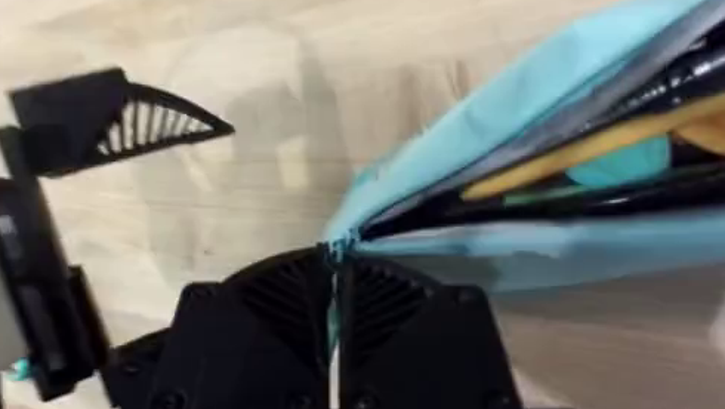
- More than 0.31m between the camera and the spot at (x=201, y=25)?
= Yes.
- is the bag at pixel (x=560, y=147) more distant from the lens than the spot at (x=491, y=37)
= No.
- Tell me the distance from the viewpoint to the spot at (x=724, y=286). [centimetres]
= 24.8
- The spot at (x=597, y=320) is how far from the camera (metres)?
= 0.276
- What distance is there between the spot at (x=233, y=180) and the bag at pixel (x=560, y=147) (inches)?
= 9.9
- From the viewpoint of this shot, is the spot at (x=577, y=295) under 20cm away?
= No.
